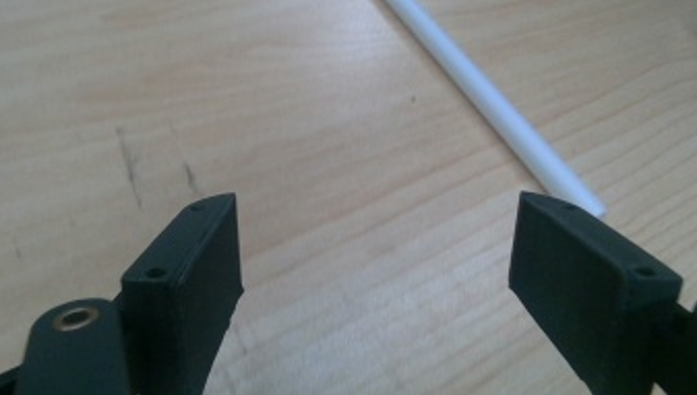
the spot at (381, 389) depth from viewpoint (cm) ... 14.1
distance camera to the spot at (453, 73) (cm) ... 22.4
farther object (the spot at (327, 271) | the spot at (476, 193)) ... spot at (476, 193)
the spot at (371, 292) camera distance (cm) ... 15.9
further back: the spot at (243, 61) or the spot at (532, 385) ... spot at (243, 61)
